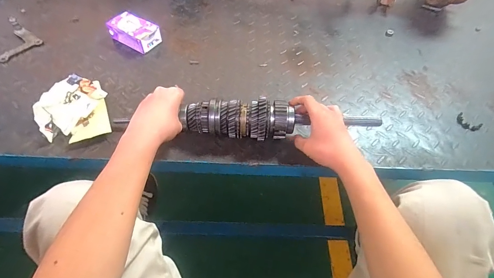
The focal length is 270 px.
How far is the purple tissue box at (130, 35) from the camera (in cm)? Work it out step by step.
Opposite edges: (109, 19), (158, 44)
Real size ≈ 12.9 cm
Size in pixels = √((158 − 109)² + (44 − 19)²) = 55 px
Distance = focal length × real size ÷ size in pixels = 270 × 12.9 ÷ 55 = 63.3 cm
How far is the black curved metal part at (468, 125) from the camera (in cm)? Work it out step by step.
Opposite edges: (456, 116), (479, 129)
Real size ≈ 5.4 cm
Size in pixels = √((479 − 456)² + (129 − 116)²) = 26 px
Distance = focal length × real size ÷ size in pixels = 270 × 5.4 ÷ 26 = 56.1 cm
